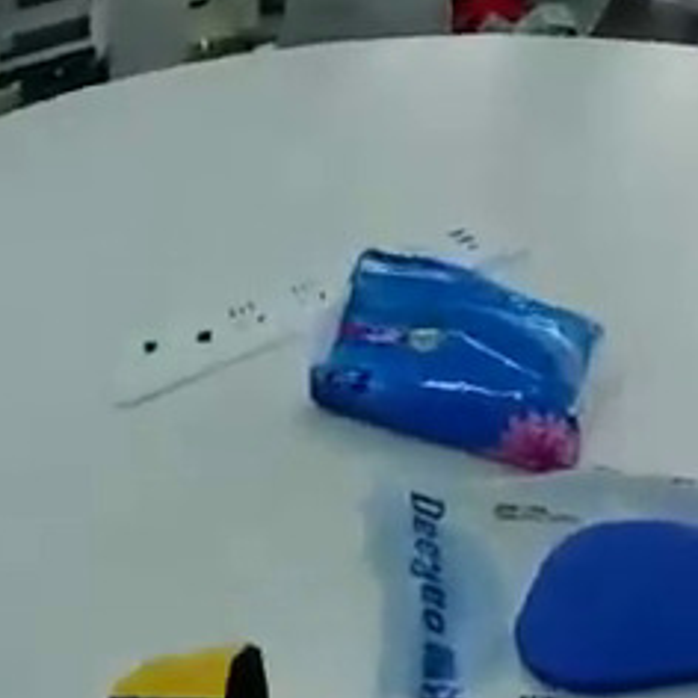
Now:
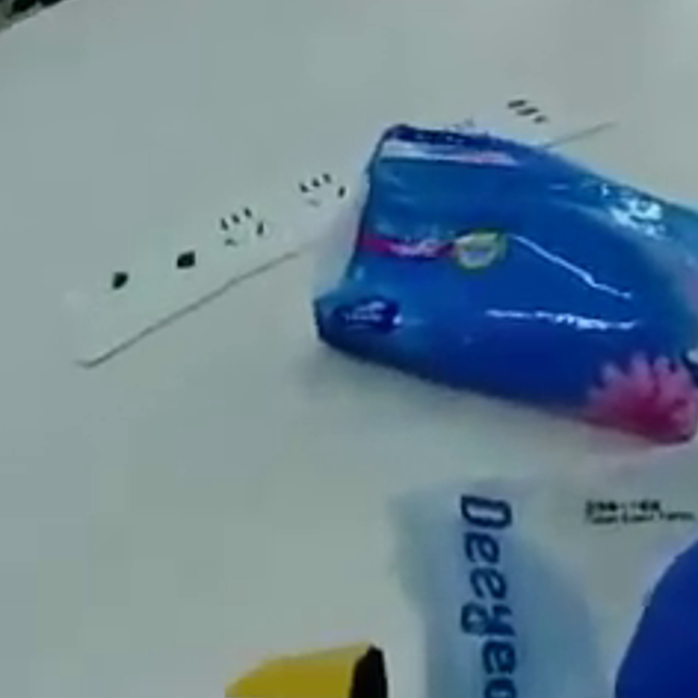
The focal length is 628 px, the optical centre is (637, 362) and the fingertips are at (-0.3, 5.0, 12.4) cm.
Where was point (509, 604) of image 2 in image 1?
[441, 565]
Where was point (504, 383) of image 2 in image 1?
[441, 430]
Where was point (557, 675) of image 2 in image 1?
[474, 615]
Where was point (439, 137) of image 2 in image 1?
[399, 259]
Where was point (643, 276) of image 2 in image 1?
[537, 358]
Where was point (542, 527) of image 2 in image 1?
[466, 519]
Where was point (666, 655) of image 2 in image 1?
[554, 608]
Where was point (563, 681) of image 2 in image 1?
[478, 619]
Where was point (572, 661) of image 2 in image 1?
[485, 606]
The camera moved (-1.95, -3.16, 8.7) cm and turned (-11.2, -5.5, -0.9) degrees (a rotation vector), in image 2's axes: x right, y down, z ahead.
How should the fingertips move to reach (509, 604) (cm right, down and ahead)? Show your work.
In image 1: (441, 565)
Lens distortion: large, but it has little effect on this depth
Without the rotation = (441, 565) rotated by (11.2, 5.5, 0.9) degrees = (510, 430)
Shift in y = 430 - 604 = -174 px
Pixels from centre = 430 - 362 = 68 px
Depth = (focal length * move down - pixels from centre * move ahead) / shift = (628 * (-3.16) - 68 * 8.7) / (-174) = (-1984.48 - 591.6) / (-174) = -2576.08 / (-174) = 14.8 cm
Right of the camera: about -3.2 cm
Down from the camera: about 6.1 cm
Offset = (right, down, depth) - fingertips = (-3.2, 6.1, 14.8) - (-0.3, 5.0, 12.4) = (-2.9, 1.1, 2.4) cm
Between the fingers? no
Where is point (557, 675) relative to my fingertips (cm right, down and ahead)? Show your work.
In image 1: (474, 615)
Lens distortion: large, but it has little effect on this depth
Without the rotation = (474, 615) rotated by (11.2, 5.5, 0.9) degrees = (542, 476)
Shift in y = 476 - 675 = -199 px
Pixels from centre = 476 - 362 = 114 px
Depth = (focal length * move down - pixels from centre * move ahead) / shift = (628 * (-3.16) - 114 * 8.7) / (-199) = (-1984.48 - 991.8) / (-199) = -2976.28 / (-199) = 15.0 cm
Right of the camera: about -2.1 cm
Down from the camera: about 8.3 cm
Offset = (right, down, depth) - fingertips = (-2.1, 8.3, 15.0) - (-0.3, 5.0, 12.4) = (-1.8, 3.3, 2.6) cm
Between the fingers? no
